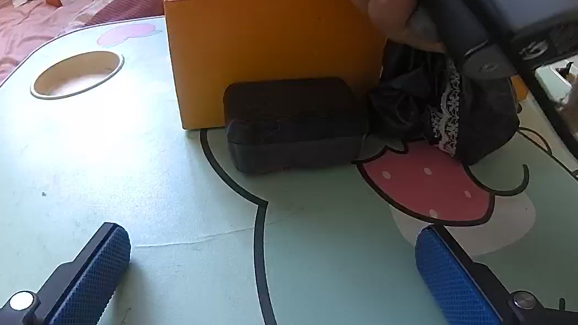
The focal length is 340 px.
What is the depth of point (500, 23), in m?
0.06
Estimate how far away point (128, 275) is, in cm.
10.3
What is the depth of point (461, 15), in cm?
6.7
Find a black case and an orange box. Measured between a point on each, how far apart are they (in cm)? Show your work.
Black case: pixel (283, 122), depth ≈ 13.0 cm
Orange box: pixel (224, 40), depth ≈ 14.1 cm
Gap in the image plane ≈ 4.3 cm
Depth gap = 14.1 - 13.0 = 1.1 cm
Straight-line distance = √(gap in the image plane² + depth gap²) = √(4.3² + 1.1²) = 4.4 cm
